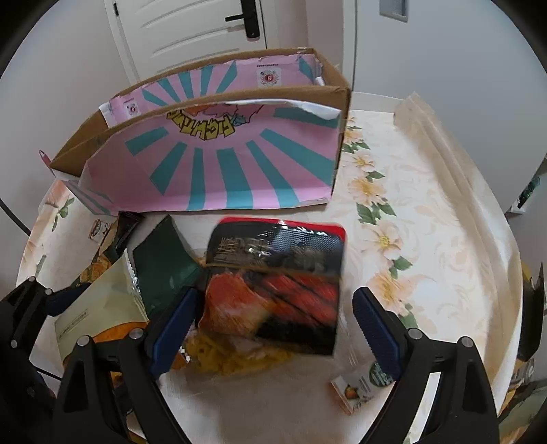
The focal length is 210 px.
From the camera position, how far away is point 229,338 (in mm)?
100

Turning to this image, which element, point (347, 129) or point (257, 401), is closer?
point (257, 401)

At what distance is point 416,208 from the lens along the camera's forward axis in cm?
16.3

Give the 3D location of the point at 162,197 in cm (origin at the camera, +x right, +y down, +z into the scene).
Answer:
(-10.2, -3.3, 17.1)

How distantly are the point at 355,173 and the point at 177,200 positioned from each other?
17.2 centimetres

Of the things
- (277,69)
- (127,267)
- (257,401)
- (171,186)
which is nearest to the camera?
(257,401)

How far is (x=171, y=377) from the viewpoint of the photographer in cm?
10.7

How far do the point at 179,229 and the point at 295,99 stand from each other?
0.462 ft

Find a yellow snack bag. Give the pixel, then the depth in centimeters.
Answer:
[232,358], 9.7 centimeters

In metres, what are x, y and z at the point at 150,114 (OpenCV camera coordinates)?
(-0.078, -0.075, 0.101)

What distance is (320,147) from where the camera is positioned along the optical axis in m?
0.123

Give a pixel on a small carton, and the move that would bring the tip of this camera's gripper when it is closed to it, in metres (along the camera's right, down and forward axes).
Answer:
(355, 389), offset (0.048, 0.057, -0.036)

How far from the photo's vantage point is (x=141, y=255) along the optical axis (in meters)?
0.143

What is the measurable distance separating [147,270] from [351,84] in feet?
1.148

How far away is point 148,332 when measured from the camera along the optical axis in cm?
6.7

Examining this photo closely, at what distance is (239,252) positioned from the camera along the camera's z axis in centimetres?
10.6

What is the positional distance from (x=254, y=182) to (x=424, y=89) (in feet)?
1.112

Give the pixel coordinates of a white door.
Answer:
[191,30]

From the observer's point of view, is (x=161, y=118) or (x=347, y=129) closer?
(x=161, y=118)

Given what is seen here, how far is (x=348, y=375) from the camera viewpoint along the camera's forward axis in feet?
0.327
